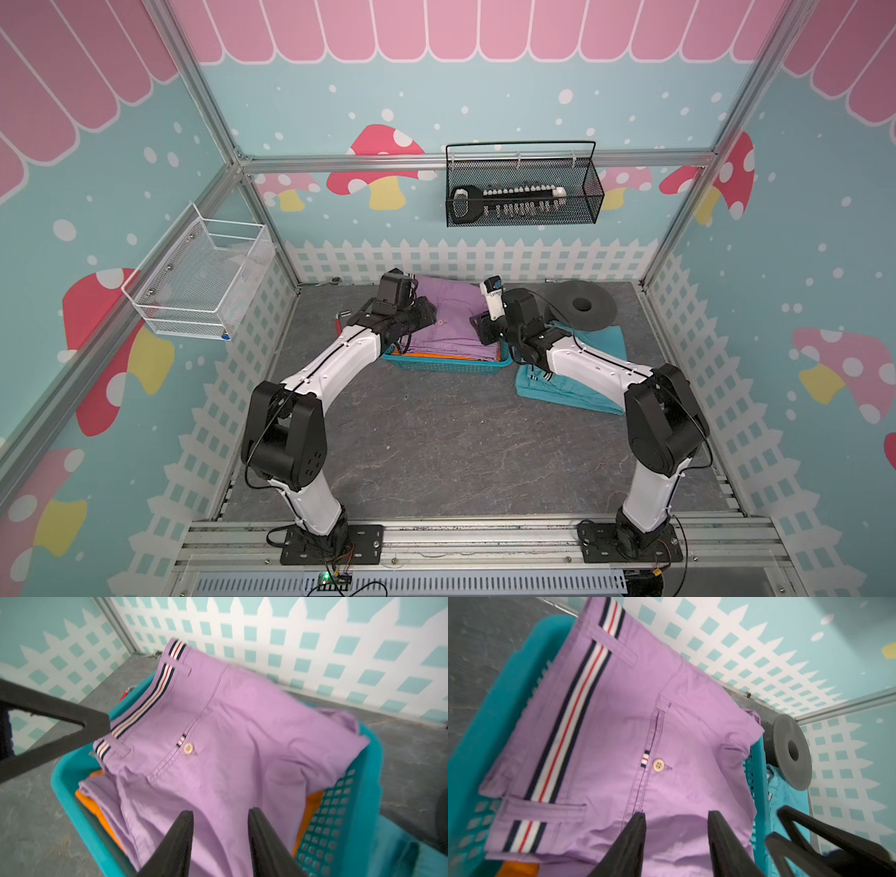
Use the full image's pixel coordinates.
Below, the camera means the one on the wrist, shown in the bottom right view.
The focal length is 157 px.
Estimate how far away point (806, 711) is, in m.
0.640
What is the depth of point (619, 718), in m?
0.176
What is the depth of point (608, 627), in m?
0.152
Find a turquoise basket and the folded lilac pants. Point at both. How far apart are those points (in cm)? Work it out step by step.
Turquoise basket: at (496, 705), depth: about 12.5 cm
Folded lilac pants: at (642, 717), depth: about 19.3 cm
Difference in the image plane: about 10.4 cm
Depth difference = 19.3 - 12.5 = 6.8 cm
Straight-line distance = sqrt(difference in the image plane^2 + depth difference^2) = sqrt(10.4^2 + 6.8^2) = 12.4 cm
